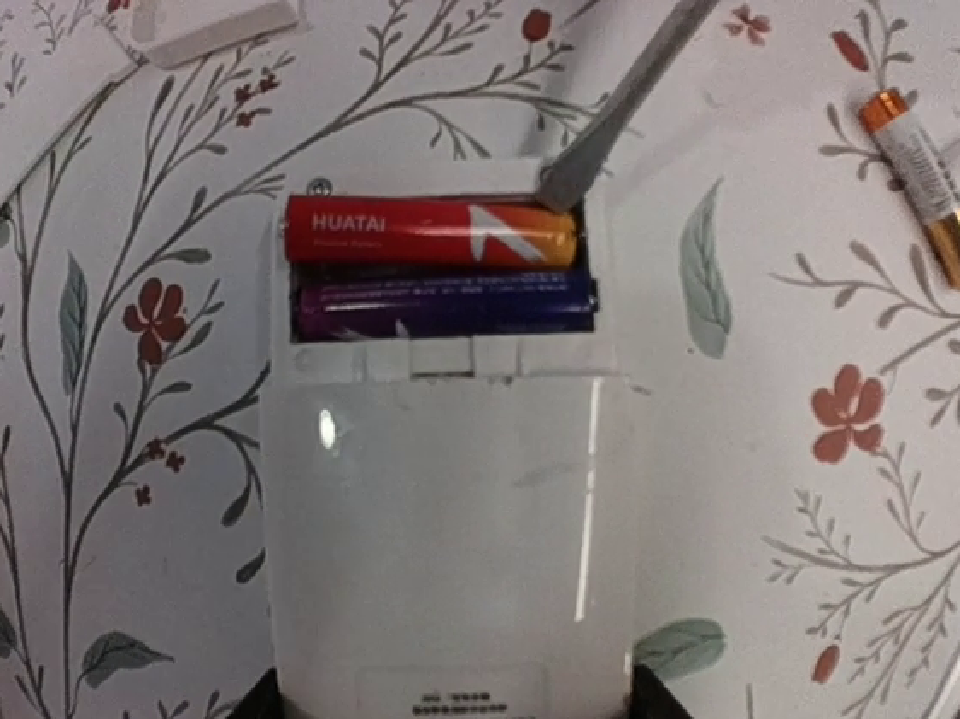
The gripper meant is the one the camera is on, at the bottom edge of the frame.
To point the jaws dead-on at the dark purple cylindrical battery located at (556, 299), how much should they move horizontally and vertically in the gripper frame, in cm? right 1.5; up 6.4
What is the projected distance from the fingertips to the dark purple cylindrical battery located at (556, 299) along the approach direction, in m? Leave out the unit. 0.021
